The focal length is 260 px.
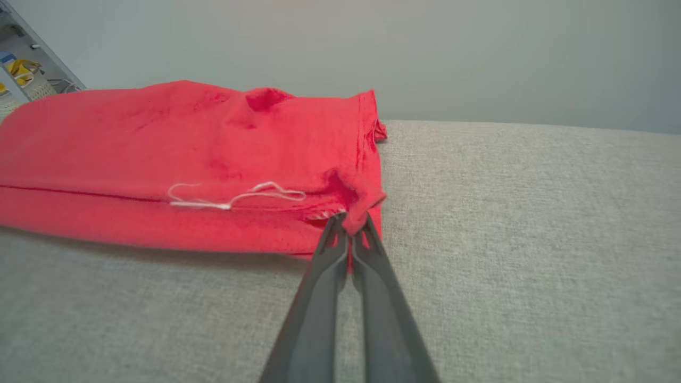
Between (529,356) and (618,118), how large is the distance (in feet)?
1.478

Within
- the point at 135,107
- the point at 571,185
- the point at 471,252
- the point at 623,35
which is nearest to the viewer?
the point at 471,252

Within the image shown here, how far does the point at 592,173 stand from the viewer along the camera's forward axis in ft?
0.614

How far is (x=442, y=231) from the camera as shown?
0.525 ft

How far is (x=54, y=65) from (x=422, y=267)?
2.489 feet

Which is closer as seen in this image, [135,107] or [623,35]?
[135,107]

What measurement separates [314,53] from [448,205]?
12.32 inches

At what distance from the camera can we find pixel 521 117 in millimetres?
397

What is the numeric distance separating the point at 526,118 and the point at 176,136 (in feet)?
1.525

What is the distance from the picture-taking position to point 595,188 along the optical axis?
177 millimetres

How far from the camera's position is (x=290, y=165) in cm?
16.6

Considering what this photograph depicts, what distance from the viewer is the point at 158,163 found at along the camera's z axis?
18.4 cm

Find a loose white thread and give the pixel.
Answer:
(210, 206)

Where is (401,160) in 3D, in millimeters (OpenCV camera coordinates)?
(49, -23, 205)

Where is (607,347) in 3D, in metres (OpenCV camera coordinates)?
(0.128, 0.075, 0.117)

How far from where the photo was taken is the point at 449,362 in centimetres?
11.7

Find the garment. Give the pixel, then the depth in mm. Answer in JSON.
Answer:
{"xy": [185, 154], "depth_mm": 186}

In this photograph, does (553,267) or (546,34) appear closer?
(553,267)

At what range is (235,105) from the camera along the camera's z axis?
0.647 ft
